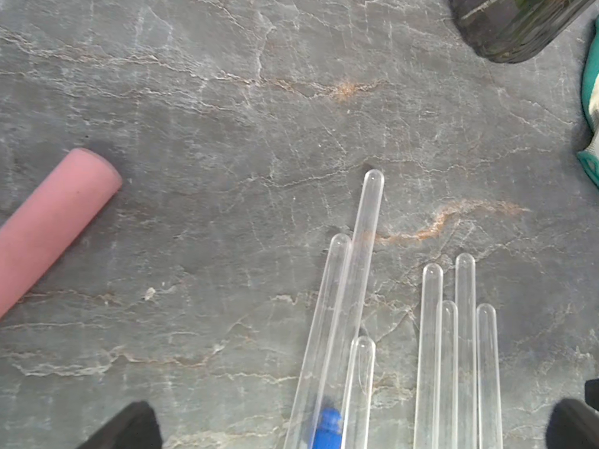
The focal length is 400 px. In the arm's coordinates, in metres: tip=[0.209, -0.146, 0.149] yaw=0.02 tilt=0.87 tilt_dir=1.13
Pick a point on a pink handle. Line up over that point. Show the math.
Pink handle: pixel (5, 274)
Going straight down, the gripper lands at: (226, 370)
Error right in the picture ≈ -0.094 m
Error up in the picture ≈ 0.040 m
Picture right, in the arm's axes = (cos(yaw), sin(yaw)) = (cos(0.02), sin(0.02)) = (1.000, 0.020)
Picture up, in the arm's axes = (-sin(yaw), cos(yaw)) = (-0.020, 1.000)
Move = error right × picture right + error up × picture up = -0.094 × (1.000, 0.020) + 0.040 × (-0.020, 1.000) = (-0.095, 0.038) m
Goal = tip + move = (0.209, -0.146) + (-0.095, 0.038) = (0.114, -0.108) m
Length of the move = √((-0.095)² + 0.038²) = 0.102 m
Lined up to begin with (within 0.02 m)? 0.102 ≥ 0.02, so no
